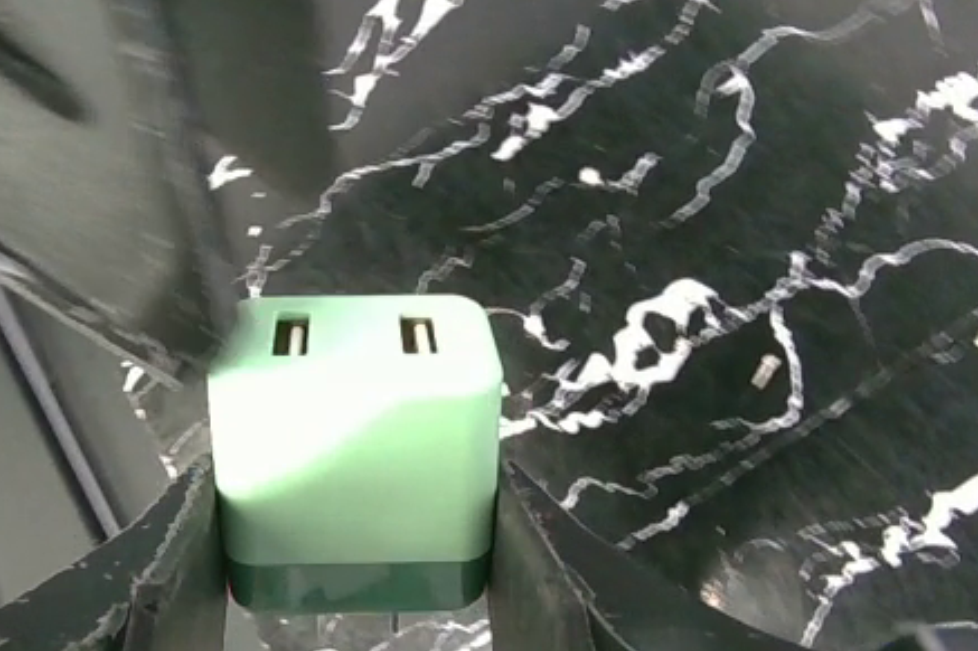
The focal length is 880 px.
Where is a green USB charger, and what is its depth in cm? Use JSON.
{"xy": [354, 406], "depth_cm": 11.5}
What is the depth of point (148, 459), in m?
0.354
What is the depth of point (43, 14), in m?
0.088
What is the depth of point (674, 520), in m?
0.287
